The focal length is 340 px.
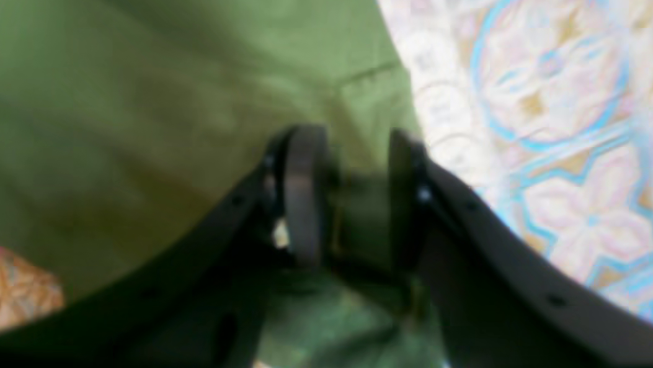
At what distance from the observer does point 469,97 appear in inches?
6.84

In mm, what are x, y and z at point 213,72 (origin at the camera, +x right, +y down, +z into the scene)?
(-50, -50, 153)

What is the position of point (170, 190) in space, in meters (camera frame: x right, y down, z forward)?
(-0.070, 0.003, 0.161)

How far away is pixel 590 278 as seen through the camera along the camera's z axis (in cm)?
18.8

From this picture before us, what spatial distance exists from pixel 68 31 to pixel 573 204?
26.1cm

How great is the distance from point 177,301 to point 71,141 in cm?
13.5

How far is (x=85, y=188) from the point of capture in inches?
6.26

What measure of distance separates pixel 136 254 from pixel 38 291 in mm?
60

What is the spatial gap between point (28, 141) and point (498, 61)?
0.225m

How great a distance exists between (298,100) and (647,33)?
0.644 ft

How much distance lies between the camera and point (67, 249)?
16.4cm

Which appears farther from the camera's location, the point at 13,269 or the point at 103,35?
the point at 13,269

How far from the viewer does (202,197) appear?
16.1 cm

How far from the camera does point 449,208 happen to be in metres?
0.080

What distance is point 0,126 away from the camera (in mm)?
153

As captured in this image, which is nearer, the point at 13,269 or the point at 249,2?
the point at 249,2

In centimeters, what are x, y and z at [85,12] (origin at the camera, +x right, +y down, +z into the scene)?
(-10.1, -7.2, 14.6)

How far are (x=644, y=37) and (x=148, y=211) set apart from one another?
27.4 centimetres

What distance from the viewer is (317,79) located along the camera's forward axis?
15.3 cm

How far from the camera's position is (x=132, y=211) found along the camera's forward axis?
162 mm
